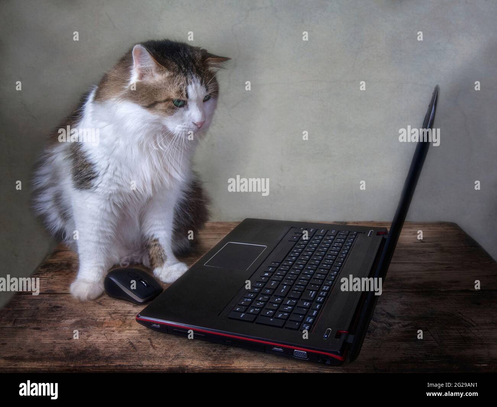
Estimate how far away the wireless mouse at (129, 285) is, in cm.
90.4
